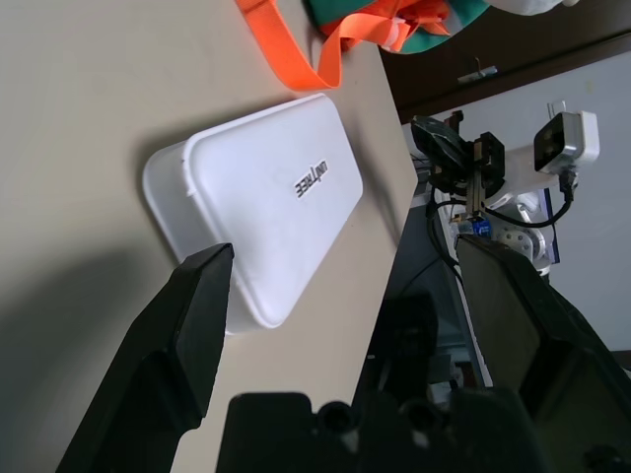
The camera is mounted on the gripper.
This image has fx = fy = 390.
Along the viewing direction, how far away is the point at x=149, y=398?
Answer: 7.8 cm.
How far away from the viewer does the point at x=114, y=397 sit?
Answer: 7.1 cm.
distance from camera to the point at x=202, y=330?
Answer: 9.8 cm.
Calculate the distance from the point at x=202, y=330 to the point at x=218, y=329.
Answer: 1.3 cm.
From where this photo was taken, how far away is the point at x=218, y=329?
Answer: 11.1 cm.
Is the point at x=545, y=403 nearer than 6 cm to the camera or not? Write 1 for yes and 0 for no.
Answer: 0
